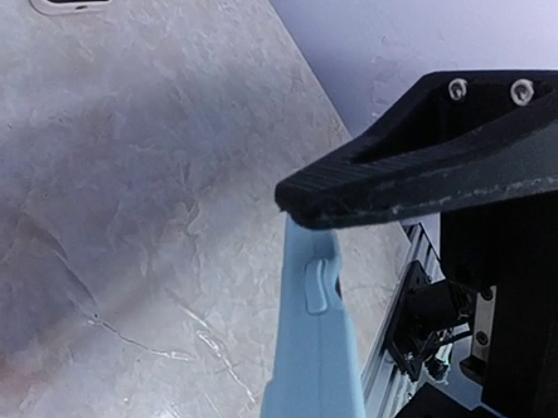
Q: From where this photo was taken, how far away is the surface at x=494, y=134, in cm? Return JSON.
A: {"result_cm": 8.0}
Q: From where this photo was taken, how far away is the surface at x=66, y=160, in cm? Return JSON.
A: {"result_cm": 24.7}
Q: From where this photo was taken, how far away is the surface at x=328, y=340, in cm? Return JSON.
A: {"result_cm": 6.1}
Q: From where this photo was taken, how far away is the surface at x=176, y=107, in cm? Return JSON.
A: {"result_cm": 35.2}
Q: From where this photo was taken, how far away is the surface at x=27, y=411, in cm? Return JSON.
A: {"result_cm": 17.0}
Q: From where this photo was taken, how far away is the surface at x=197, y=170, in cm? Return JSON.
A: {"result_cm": 33.9}
